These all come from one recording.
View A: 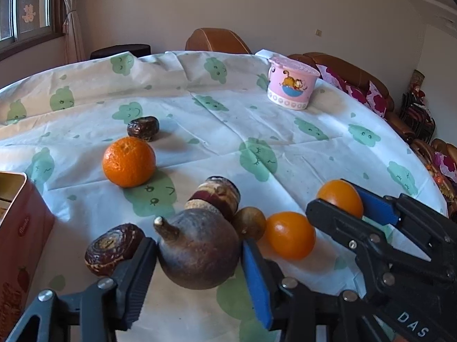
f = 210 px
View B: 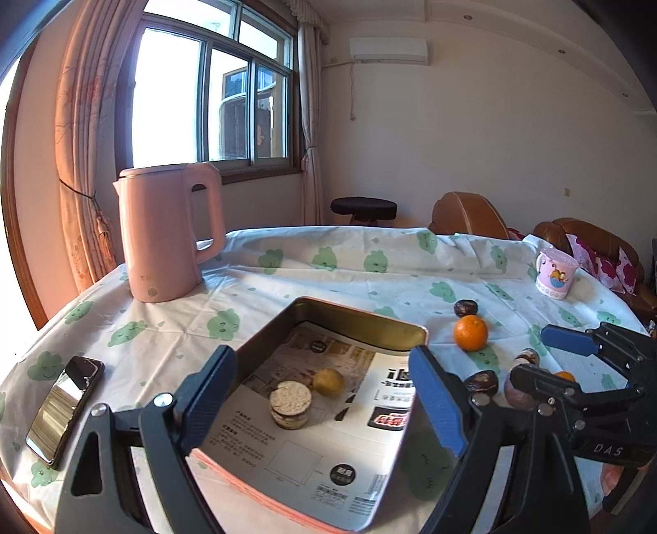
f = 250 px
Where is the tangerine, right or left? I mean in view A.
left
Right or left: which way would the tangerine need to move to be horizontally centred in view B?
left
